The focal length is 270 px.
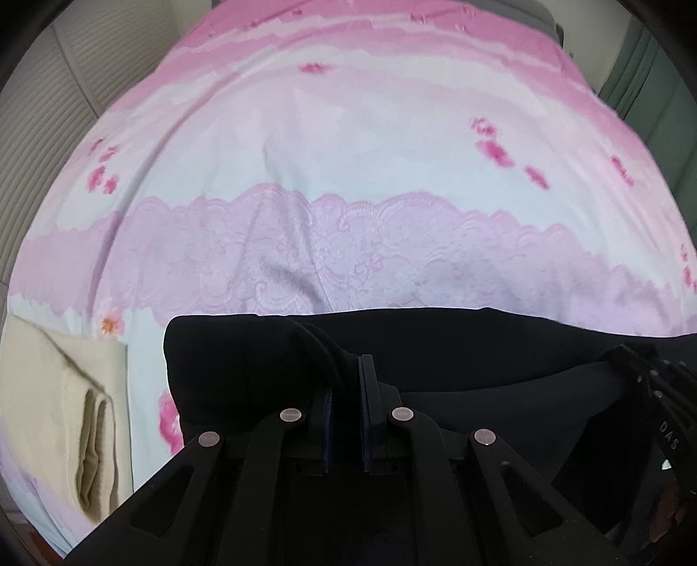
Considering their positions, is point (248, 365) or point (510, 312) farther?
point (510, 312)

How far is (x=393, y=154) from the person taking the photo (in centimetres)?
21.8

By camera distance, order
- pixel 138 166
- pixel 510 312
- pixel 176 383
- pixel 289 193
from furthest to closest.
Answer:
1. pixel 138 166
2. pixel 289 193
3. pixel 510 312
4. pixel 176 383

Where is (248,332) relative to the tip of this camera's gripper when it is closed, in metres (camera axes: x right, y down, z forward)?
(-0.044, -0.017, -0.012)

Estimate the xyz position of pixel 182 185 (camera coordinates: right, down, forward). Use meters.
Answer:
(-0.174, -0.118, 0.231)

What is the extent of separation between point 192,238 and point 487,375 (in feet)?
0.846

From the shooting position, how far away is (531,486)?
1.75 inches

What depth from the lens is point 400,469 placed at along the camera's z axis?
6.5cm

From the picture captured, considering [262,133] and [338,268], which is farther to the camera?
[262,133]

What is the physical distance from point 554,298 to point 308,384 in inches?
8.57

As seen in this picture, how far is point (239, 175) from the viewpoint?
0.225 m

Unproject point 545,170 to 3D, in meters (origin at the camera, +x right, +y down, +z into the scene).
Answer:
(0.229, -0.143, 0.218)

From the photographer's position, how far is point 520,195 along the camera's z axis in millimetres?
201

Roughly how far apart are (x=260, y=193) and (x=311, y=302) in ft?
0.370

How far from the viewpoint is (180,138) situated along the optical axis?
0.247 m

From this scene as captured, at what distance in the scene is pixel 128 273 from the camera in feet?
0.711

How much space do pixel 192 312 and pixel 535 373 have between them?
0.258 meters

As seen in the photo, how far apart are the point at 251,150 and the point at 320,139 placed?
0.232ft

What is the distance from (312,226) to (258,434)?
0.168 m

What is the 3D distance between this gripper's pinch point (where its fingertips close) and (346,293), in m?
0.073

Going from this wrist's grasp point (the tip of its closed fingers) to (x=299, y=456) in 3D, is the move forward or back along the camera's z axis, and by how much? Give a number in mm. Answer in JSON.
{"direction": "back", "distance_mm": 66}

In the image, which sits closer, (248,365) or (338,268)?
(248,365)

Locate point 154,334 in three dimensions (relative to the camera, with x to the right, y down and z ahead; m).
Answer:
(-0.167, 0.034, 0.190)

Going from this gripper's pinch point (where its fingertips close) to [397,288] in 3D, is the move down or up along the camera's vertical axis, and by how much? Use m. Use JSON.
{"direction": "up", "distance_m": 0.040}

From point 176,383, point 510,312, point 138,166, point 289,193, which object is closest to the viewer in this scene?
point 176,383

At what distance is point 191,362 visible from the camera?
111mm

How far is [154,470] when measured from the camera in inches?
6.00
